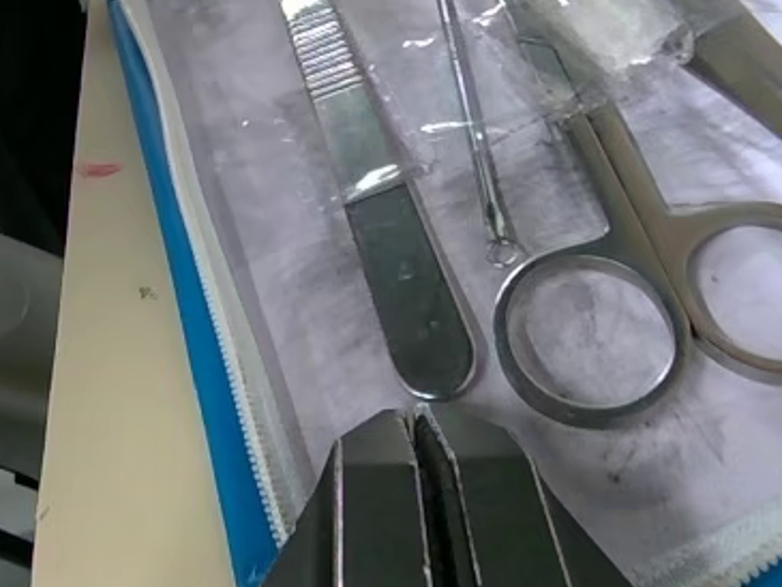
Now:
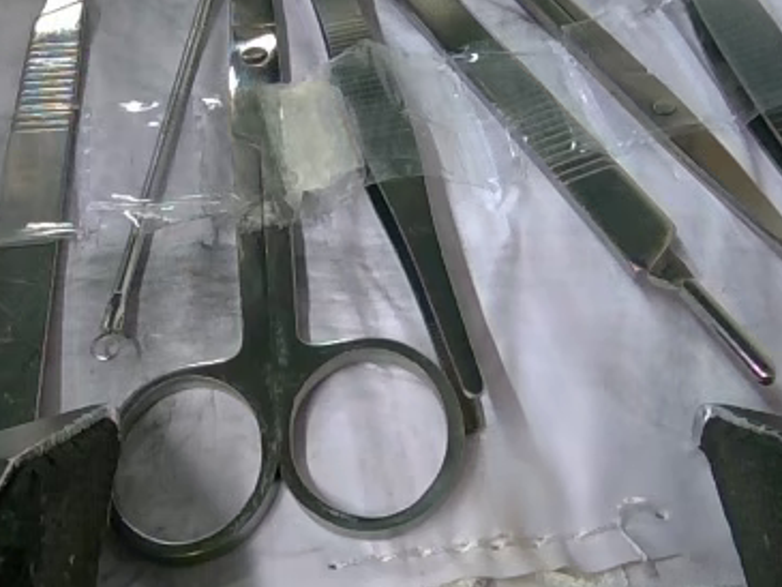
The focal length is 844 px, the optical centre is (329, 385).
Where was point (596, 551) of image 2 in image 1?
out of view
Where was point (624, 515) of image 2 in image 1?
out of view
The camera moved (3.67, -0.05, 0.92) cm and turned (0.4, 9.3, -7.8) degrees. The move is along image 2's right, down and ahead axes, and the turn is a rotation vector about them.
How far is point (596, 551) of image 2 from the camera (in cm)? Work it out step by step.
Match in image 1: out of view, so can't triangulate
Depth by eye ≈ 8.9 cm
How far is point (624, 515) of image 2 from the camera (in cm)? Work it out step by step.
Match in image 1: out of view, so can't triangulate
Depth by eye ≈ 9.1 cm
